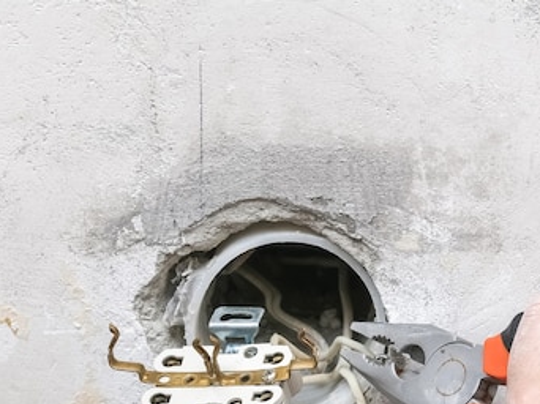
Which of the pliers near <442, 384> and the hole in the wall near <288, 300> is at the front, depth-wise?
The pliers
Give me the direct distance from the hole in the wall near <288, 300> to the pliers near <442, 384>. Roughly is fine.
12 cm
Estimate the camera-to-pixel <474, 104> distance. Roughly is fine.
43 cm
